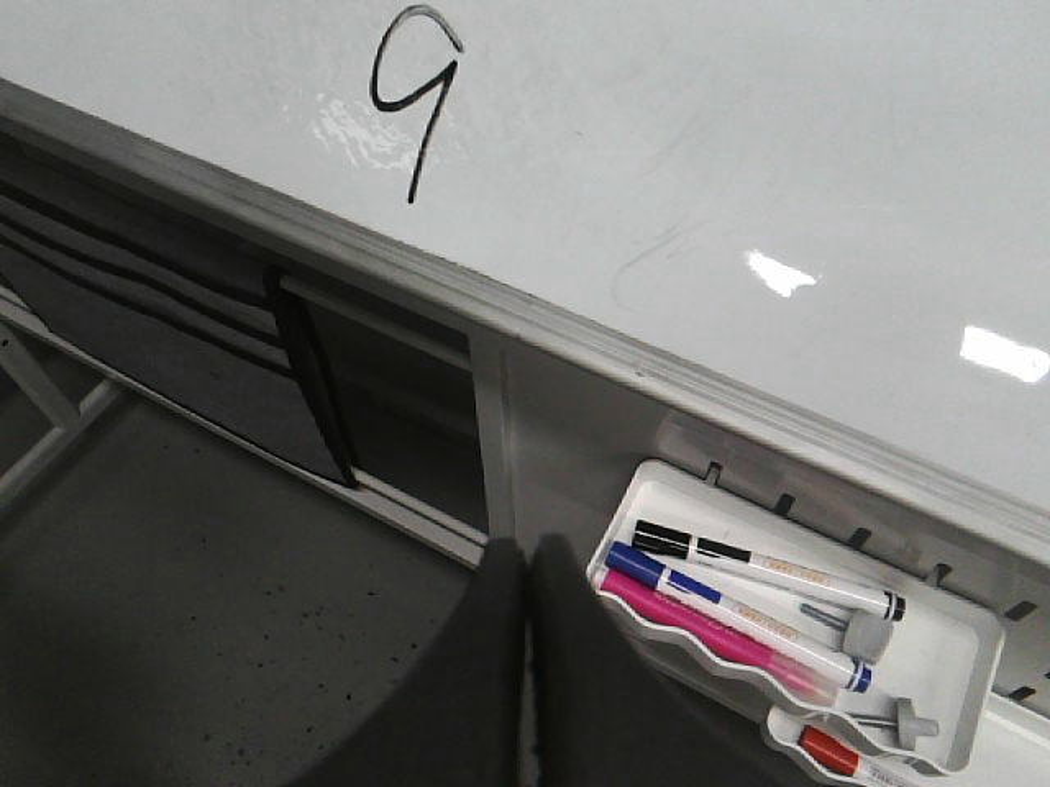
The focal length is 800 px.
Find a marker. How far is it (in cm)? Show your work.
Location: (658, 540)
Edge pixels: (635, 532), (904, 610)
Size in the image = √((904 - 635)² + (610 - 532)²) = 280 px
Actual size ≈ 14.2 cm
Depth = focal length · actual size / size in the image = 800 · 14.2 / 280 = 40.6 cm
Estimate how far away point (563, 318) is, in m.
0.338
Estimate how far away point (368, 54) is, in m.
0.350
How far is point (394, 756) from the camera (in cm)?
6.4
